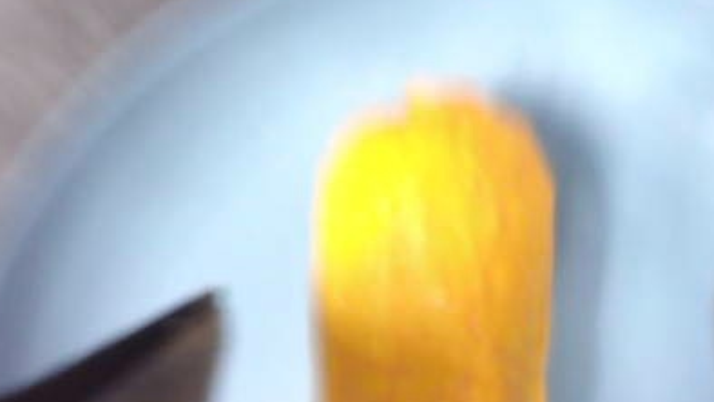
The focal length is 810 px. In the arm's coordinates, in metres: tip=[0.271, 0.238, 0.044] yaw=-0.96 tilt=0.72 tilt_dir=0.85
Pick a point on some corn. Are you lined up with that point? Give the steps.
Corn: at (432, 319)
Spot straight below the gripper: (477, 309)
Gap right in the image ≈ -0.004 m
Gap up in the image ≈ -0.004 m
Image right, in the arm's axes = (cos(yaw), sin(yaw)) = (cos(-0.96), sin(-0.96)) = (0.574, -0.819)
Image up, in the arm's axes = (-sin(yaw), cos(yaw)) = (0.819, 0.574)
Move = gap right * image right + gap up * image up = -0.004 * (0.574, -0.819) + (-0.004) * (0.819, 0.574) = (-0.006, 0.001) m
Goal = tip + move = (0.271, 0.238) + (-0.006, 0.001) = (0.265, 0.239) m
Distance to move = sqrt((-0.006)^2 + 0.001^2) = 0.006 m
Lined up (within 0.02 m)? 0.006 < 0.02, so yes
